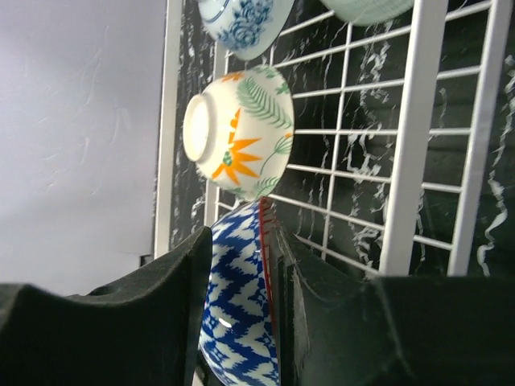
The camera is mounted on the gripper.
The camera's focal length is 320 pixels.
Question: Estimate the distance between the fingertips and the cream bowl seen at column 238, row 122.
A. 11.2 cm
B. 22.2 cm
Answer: A

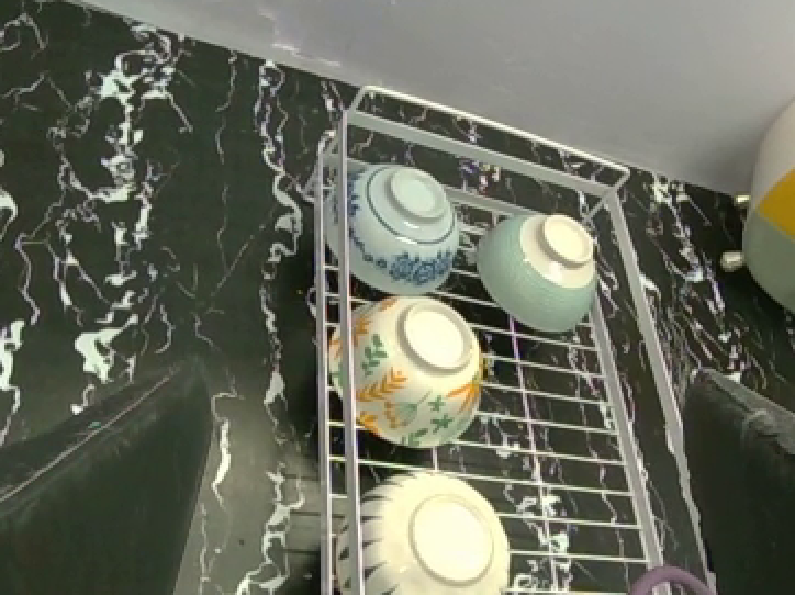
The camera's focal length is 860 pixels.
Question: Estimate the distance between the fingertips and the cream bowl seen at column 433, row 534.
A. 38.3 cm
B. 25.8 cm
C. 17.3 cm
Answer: A

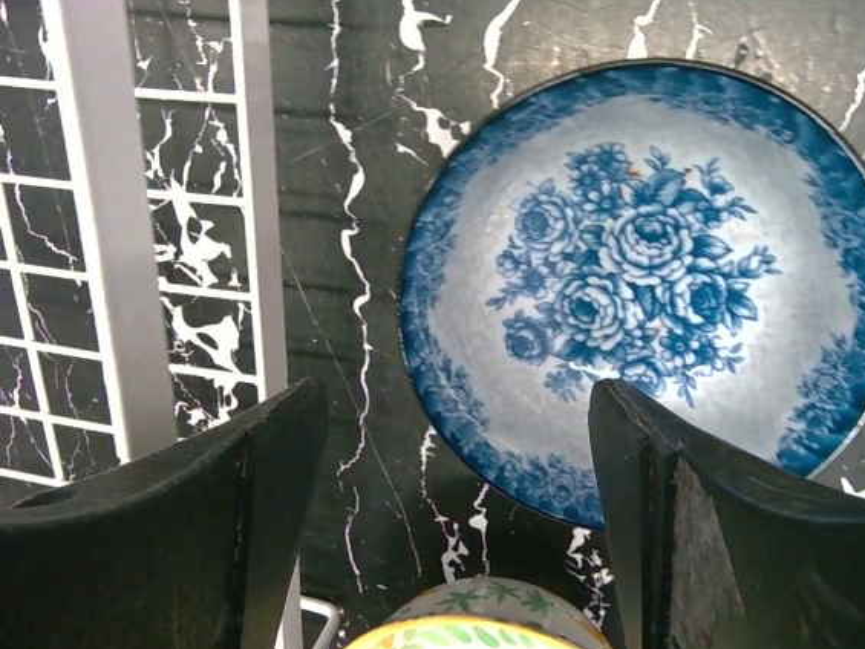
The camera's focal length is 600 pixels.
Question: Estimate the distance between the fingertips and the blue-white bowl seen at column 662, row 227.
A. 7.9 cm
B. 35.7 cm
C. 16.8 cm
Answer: A

